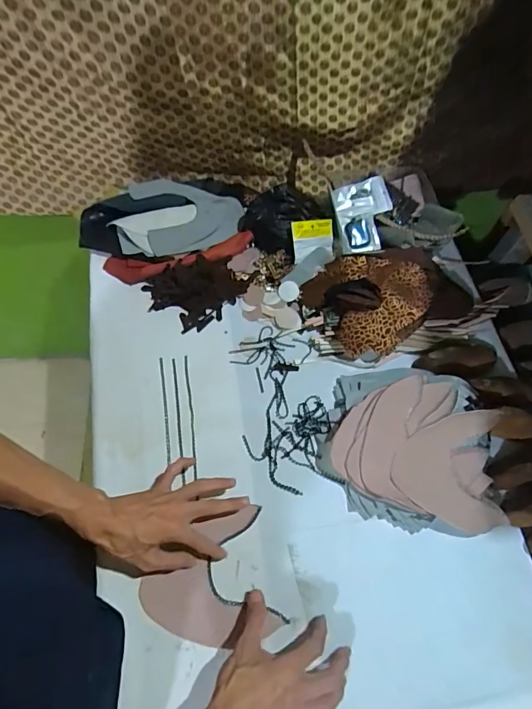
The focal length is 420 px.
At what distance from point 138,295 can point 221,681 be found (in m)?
0.56

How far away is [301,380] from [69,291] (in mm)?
843

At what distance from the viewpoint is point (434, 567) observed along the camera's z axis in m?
0.57

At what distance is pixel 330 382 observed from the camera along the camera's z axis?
68.5 centimetres

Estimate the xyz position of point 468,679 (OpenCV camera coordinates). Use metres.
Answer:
(0.248, 0.398, 0.518)

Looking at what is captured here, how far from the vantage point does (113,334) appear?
2.354ft

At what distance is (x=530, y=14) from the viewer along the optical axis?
0.63 meters

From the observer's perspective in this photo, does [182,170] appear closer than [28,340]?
Yes

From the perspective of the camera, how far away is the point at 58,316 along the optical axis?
4.179ft

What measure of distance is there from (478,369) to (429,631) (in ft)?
1.27

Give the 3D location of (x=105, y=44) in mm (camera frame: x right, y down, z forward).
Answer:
(-232, -449, 613)

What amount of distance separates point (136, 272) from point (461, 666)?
745 millimetres

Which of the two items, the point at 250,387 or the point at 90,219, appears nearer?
the point at 250,387

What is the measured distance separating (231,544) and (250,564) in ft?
0.12

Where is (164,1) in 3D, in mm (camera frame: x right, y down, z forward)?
(-136, -475, 570)

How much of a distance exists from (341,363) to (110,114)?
0.57 meters

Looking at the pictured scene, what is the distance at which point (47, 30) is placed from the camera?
1.928 ft

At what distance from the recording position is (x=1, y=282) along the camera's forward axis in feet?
3.84

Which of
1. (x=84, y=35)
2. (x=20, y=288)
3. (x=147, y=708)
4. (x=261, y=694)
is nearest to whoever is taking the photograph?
(x=261, y=694)

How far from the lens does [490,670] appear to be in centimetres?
52.5

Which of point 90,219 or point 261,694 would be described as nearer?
point 261,694

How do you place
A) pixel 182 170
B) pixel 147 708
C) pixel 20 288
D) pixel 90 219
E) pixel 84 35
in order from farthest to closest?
pixel 20 288, pixel 182 170, pixel 90 219, pixel 84 35, pixel 147 708

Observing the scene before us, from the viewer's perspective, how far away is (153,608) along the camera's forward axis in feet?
1.74
